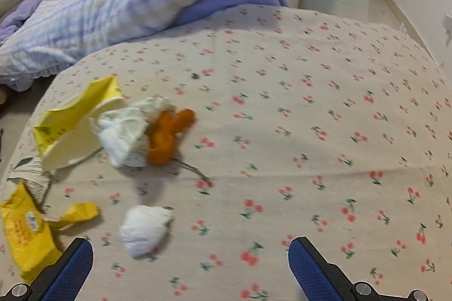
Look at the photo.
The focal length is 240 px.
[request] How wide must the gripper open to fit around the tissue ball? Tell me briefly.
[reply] Around 3.4 cm across.
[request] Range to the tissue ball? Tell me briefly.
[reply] Somewhere near 17.0 cm.
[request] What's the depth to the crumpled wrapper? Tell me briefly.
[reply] 18.3 cm or so.
